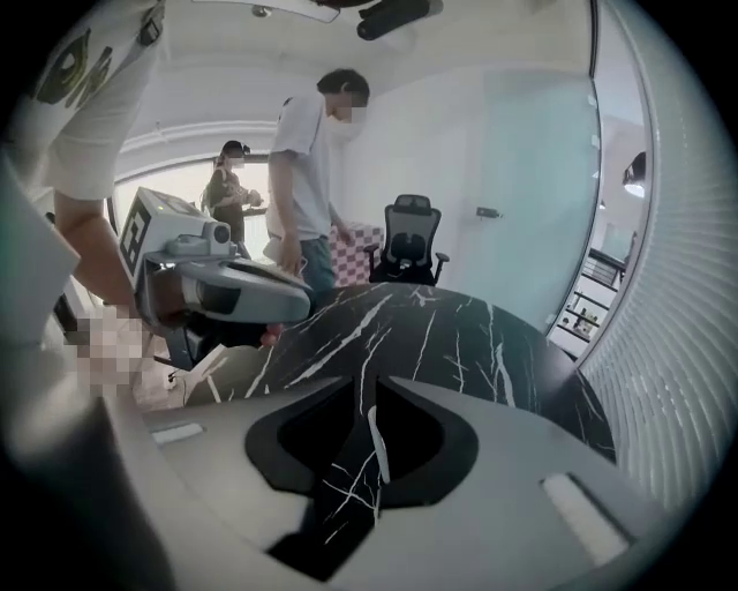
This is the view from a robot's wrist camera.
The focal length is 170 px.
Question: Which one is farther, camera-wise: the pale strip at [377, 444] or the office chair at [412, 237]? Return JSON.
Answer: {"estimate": "office chair"}

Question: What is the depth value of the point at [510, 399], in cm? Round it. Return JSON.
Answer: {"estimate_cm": 23}

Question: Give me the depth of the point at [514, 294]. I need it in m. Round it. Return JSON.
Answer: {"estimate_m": 1.33}

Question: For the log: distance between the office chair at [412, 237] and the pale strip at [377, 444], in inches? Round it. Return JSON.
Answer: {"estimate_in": 66}

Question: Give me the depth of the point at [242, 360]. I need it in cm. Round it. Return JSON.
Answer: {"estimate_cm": 30}

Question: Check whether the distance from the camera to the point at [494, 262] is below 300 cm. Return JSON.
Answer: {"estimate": true}

